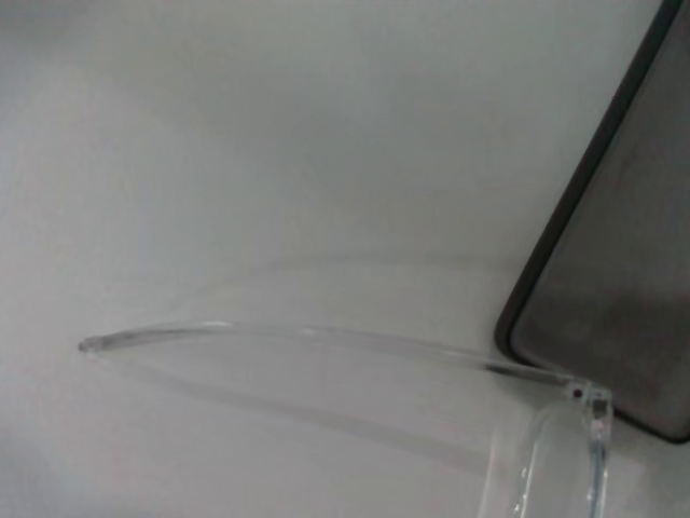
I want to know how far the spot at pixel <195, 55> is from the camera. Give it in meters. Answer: roughly 0.218 meters
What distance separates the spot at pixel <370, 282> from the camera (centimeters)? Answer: roughly 22.2 centimeters
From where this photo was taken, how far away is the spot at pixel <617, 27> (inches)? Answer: roughly 9.3 inches
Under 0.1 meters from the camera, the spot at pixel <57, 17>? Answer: no
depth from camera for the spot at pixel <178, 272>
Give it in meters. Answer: roughly 0.215 meters
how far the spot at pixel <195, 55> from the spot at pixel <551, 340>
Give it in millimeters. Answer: roughly 152 millimeters
